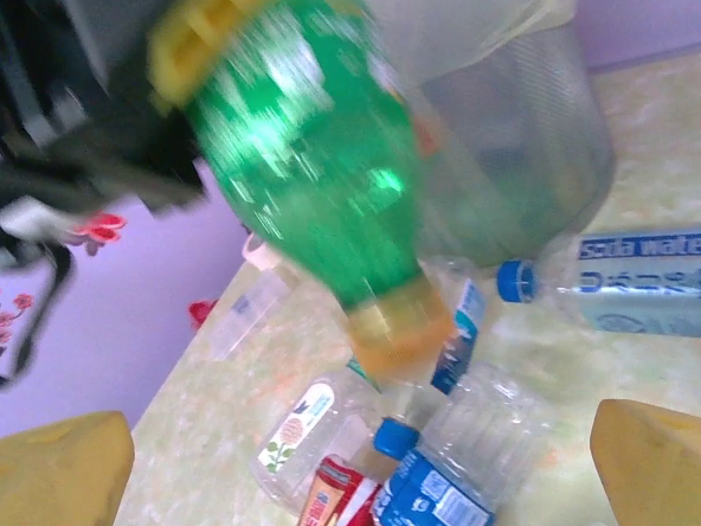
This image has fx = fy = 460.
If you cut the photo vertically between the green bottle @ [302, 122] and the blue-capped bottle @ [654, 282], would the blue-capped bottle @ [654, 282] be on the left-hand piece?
no

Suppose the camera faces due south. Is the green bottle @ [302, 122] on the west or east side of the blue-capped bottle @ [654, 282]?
east

